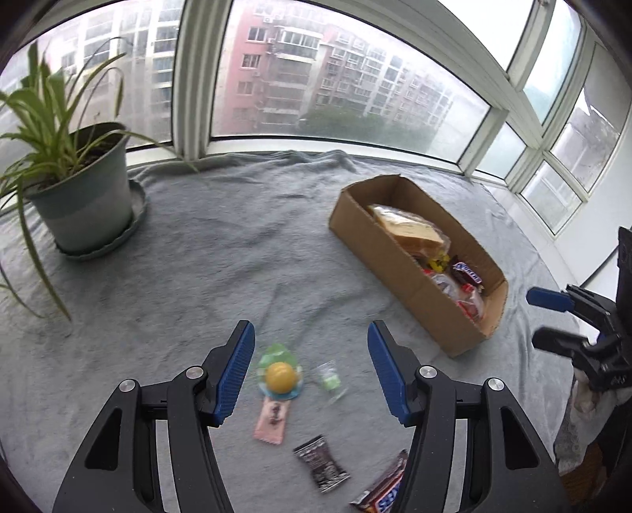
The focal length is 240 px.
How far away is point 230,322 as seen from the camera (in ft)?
0.699

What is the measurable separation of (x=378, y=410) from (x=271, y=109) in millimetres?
479

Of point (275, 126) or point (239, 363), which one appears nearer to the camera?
point (239, 363)

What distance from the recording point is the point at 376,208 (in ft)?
1.017

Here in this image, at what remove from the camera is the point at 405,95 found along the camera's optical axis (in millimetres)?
444

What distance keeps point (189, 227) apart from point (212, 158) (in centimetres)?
14.8

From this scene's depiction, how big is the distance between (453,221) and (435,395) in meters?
0.356

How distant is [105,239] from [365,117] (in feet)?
1.765

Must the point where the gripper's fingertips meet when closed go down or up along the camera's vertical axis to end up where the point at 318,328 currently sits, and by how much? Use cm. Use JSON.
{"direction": "down", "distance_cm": 3.0}

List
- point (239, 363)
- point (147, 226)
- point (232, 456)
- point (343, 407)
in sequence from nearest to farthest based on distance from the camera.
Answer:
1. point (239, 363)
2. point (232, 456)
3. point (343, 407)
4. point (147, 226)

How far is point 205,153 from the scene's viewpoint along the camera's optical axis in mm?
351

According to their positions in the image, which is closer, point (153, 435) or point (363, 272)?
point (153, 435)

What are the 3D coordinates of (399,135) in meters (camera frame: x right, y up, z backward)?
(0.231, 0.334, -0.547)

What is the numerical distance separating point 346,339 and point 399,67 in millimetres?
543

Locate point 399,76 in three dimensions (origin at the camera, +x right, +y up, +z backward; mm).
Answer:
(196, 413, -395)

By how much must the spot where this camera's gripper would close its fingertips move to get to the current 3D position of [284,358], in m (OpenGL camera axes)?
(-0.024, -0.052, -0.076)

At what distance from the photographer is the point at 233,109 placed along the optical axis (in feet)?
1.135

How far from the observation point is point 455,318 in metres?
0.223

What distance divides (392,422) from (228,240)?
0.265 metres

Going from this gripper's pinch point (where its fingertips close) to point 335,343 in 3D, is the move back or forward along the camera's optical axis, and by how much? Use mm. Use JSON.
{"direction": "forward", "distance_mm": 98}

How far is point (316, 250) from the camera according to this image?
29.8 cm

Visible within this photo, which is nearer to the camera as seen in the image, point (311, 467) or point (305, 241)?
point (311, 467)

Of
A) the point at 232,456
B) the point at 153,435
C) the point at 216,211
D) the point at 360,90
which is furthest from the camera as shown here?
the point at 360,90

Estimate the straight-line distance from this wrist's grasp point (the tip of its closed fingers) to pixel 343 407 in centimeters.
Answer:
11.7

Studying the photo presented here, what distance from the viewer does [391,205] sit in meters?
0.408

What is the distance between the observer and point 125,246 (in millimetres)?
223

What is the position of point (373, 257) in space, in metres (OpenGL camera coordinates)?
(0.075, 0.007, -0.285)
